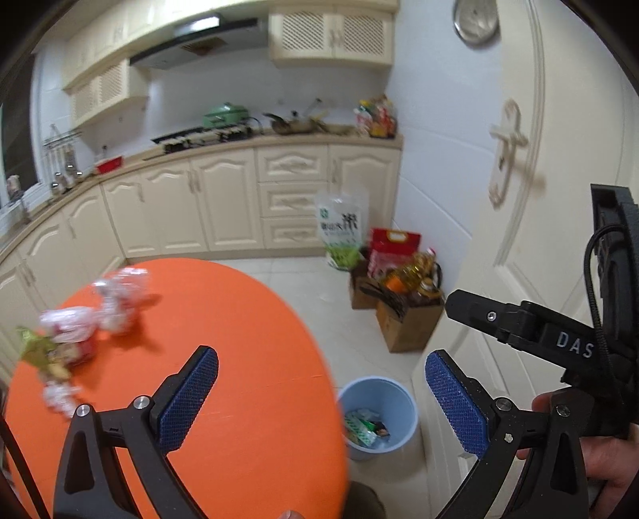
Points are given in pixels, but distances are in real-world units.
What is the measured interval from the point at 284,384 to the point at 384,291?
828 millimetres

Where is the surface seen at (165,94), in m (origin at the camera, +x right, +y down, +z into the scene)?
(-1.230, -1.409, 1.332)

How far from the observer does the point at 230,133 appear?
1.295 metres

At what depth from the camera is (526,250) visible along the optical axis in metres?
0.363

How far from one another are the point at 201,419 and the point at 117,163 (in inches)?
81.72

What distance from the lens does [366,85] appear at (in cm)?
144.9

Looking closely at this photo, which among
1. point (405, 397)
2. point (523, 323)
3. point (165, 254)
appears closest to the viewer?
point (523, 323)

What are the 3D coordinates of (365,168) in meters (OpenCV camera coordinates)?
(0.242, -0.595, 1.346)

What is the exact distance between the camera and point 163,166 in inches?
48.70

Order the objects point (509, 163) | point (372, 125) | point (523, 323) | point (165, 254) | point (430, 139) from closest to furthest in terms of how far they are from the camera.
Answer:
point (523, 323), point (509, 163), point (430, 139), point (372, 125), point (165, 254)

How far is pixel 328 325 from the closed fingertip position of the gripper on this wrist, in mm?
1138

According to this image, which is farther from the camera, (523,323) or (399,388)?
(399,388)

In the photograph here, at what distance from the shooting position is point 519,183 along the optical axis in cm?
35.8

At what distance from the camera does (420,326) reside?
3.305 ft

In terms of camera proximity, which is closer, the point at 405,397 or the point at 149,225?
the point at 405,397

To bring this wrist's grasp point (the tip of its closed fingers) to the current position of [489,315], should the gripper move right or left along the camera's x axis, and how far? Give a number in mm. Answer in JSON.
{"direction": "right", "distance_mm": 96}

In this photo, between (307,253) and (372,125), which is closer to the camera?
(372,125)

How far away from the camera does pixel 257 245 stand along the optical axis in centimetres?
161.5

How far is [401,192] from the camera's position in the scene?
1.361m

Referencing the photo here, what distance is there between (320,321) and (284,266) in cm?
51.8

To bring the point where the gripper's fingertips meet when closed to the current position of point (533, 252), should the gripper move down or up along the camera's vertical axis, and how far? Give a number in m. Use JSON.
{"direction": "up", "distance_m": 0.073}

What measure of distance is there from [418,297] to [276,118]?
1.233 m

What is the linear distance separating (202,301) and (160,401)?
1.003ft

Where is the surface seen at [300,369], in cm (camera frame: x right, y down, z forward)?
(-2.3, 10.4, 26.3)

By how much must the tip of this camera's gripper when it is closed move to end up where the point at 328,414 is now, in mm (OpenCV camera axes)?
(6, 101, 88)

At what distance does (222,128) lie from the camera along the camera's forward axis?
1.261 metres

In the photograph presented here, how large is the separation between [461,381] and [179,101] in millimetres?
2226
